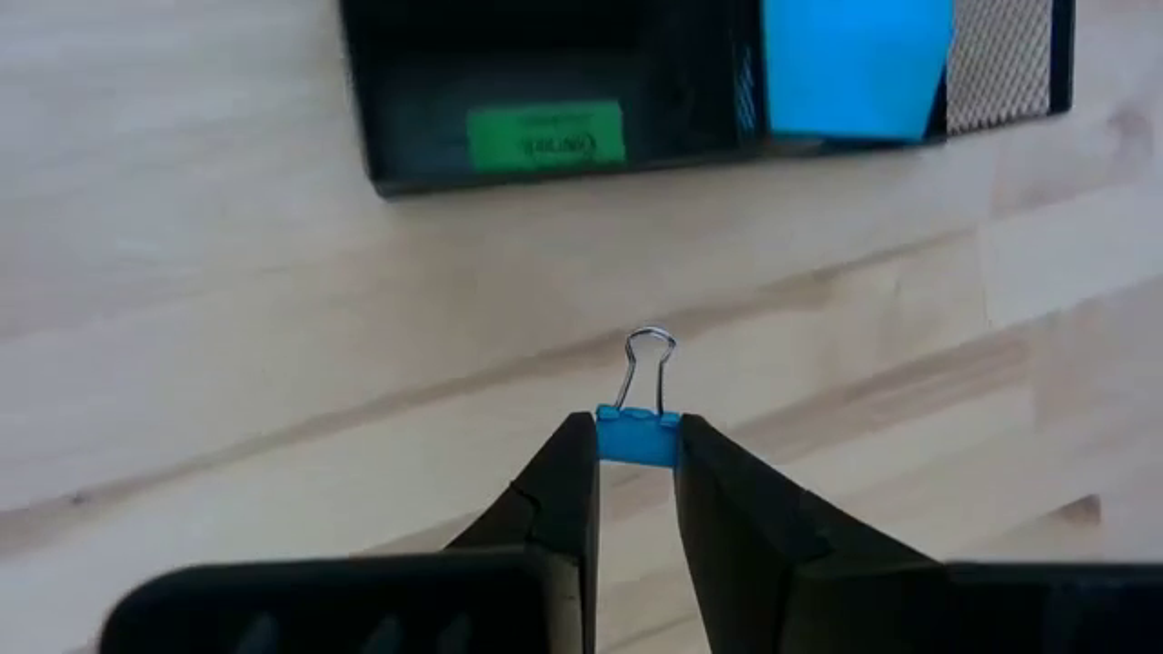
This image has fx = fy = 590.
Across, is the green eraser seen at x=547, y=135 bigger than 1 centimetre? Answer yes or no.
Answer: Yes
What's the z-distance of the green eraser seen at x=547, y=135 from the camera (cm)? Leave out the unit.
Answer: 18.0
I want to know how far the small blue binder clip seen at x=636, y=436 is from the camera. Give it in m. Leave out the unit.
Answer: 0.102
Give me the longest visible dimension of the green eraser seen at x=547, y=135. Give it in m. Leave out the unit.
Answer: 0.048
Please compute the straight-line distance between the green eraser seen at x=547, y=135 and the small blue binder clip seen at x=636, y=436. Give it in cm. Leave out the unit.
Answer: 11.2
